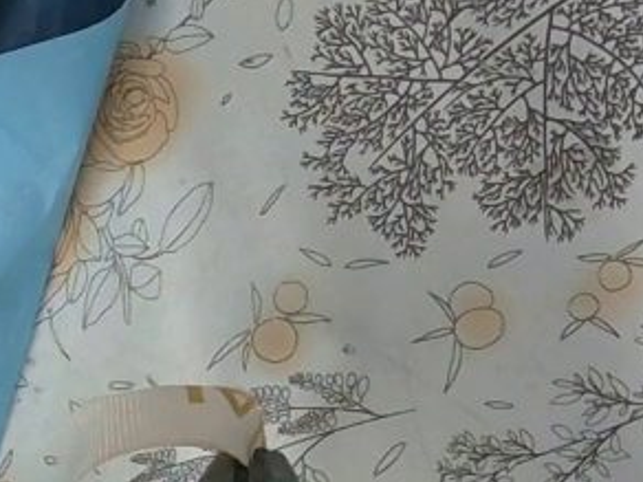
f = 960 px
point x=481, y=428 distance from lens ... 8.4 in
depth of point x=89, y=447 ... 9.2 in
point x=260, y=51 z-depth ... 8.9 in
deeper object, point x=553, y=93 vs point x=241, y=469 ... point x=553, y=93
